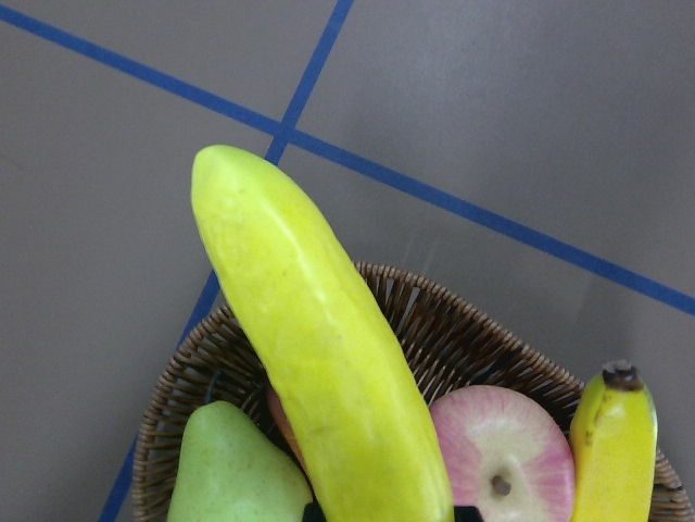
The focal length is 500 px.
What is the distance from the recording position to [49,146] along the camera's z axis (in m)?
0.342

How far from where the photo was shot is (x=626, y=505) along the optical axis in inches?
9.04

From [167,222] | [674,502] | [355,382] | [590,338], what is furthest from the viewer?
[167,222]

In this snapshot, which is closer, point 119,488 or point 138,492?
point 138,492

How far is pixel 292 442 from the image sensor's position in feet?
0.830

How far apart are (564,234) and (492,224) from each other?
1.78 inches

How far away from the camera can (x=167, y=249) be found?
13.07 inches

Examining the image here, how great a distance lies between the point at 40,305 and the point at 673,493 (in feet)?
1.287

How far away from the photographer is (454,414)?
0.242 m

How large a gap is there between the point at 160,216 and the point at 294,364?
230 mm

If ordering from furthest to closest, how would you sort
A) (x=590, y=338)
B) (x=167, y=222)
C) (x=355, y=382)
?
(x=167, y=222) > (x=590, y=338) > (x=355, y=382)

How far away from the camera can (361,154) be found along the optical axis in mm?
330

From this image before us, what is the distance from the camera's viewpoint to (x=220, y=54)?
13.42 inches

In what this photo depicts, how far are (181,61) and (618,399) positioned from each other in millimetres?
329

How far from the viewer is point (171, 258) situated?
33.1 centimetres

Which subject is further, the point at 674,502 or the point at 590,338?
the point at 590,338

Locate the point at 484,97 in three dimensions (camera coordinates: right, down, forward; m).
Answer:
(0.090, -0.106, 0.328)

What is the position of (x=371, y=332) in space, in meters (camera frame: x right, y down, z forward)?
(0.007, 0.021, 0.142)

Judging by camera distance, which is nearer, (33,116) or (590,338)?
(590,338)

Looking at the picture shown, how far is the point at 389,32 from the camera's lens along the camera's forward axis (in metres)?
0.335

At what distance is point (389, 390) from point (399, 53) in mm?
263

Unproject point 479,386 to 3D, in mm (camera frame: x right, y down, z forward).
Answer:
(67, 65, 257)
